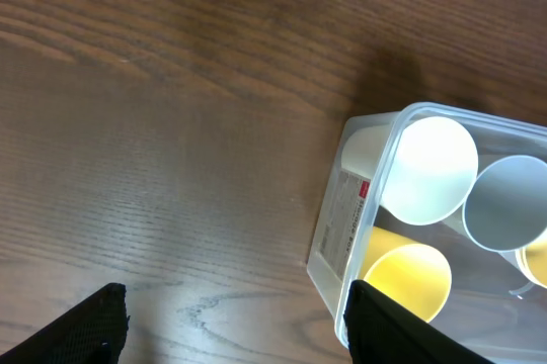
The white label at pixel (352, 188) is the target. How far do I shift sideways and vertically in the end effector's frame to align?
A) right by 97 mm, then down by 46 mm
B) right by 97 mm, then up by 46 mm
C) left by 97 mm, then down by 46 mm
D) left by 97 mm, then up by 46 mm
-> A
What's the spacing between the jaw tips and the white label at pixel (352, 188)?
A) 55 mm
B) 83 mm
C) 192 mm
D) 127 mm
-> C
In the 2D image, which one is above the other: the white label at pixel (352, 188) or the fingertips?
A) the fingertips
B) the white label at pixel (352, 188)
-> B
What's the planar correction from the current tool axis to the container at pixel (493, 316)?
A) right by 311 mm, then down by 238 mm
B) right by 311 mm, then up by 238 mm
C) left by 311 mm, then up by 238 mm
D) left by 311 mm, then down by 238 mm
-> A
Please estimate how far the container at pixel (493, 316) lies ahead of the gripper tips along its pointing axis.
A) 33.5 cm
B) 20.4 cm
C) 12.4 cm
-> B
